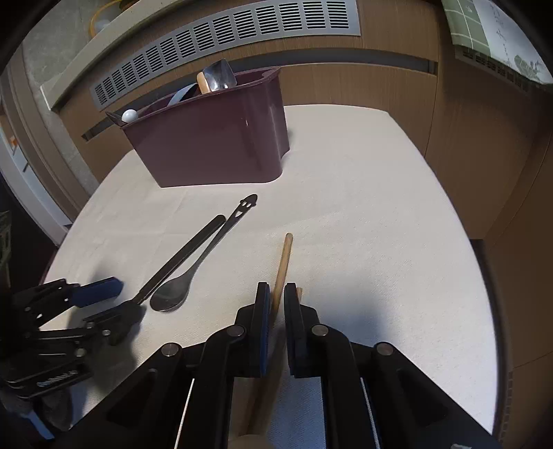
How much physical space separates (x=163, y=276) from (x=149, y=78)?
1.330 feet

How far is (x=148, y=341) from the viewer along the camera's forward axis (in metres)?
0.129

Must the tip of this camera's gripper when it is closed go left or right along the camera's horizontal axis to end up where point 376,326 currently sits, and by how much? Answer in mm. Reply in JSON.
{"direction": "right", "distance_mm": 62}

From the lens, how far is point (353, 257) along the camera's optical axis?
0.478ft

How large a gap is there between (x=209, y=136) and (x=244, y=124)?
3.9cm

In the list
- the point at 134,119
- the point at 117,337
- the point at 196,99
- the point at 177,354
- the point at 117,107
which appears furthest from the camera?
the point at 117,107

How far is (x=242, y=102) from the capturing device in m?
0.146

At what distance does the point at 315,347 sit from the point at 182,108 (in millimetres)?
204

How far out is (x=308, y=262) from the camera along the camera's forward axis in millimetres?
150

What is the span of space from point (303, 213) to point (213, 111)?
12.0 cm

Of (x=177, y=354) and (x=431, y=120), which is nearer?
(x=177, y=354)

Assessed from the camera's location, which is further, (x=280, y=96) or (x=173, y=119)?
(x=280, y=96)

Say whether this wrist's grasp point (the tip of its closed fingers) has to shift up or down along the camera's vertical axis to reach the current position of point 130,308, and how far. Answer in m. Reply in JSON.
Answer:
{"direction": "down", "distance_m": 0.021}

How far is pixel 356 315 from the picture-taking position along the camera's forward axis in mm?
120

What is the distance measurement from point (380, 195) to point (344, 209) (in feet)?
0.132

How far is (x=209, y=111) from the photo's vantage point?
156 millimetres

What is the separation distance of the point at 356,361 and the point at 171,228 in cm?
20.1

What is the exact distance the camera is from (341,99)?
0.311 metres

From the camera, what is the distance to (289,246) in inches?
6.25

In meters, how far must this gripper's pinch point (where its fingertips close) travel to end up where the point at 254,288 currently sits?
0.022

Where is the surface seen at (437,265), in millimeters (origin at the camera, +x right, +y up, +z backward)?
(122, -24, -125)

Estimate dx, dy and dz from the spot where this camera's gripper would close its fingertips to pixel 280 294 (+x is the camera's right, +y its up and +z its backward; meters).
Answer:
(0.003, -0.004, -0.009)

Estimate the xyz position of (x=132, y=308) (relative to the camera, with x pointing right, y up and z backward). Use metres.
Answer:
(-0.111, -0.057, -0.131)

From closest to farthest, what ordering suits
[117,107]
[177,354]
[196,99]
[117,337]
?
[177,354]
[117,337]
[196,99]
[117,107]

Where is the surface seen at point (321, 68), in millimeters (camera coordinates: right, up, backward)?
(79, 279, -272)

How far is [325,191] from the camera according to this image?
0.192m

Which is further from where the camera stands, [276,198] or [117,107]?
[117,107]
